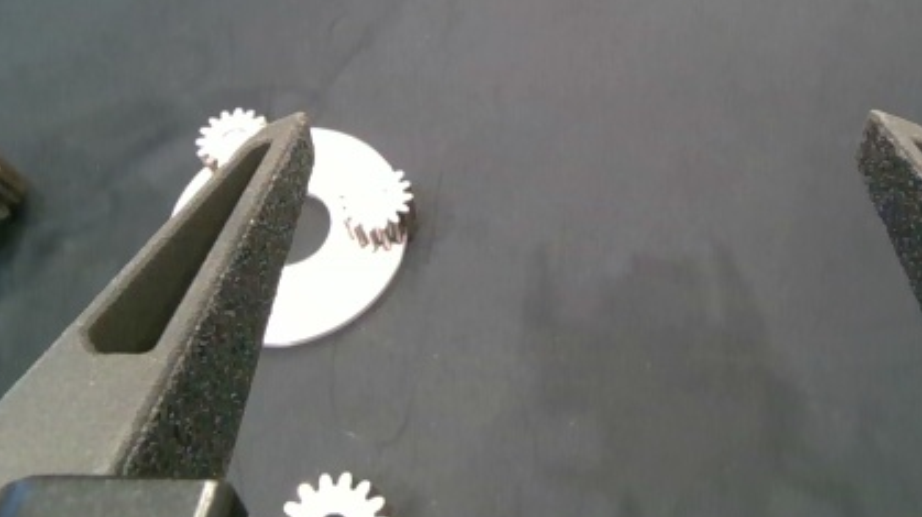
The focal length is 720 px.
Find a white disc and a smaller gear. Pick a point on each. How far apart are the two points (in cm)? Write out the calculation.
White disc: pixel (331, 287), depth: about 40.3 cm
Smaller gear: pixel (375, 210), depth: about 40.3 cm
Gap in the image plane: about 5.0 cm
Depth gap = 40.3 - 40.3 = 0.0 cm
Total distance = sqrt(gap in the image plane^2 + depth gap^2) = sqrt(5.0^2 + 0.0^2) = 5.0 cm
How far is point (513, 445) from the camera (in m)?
0.37
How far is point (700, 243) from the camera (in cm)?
43.1
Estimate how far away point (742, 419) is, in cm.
37.6
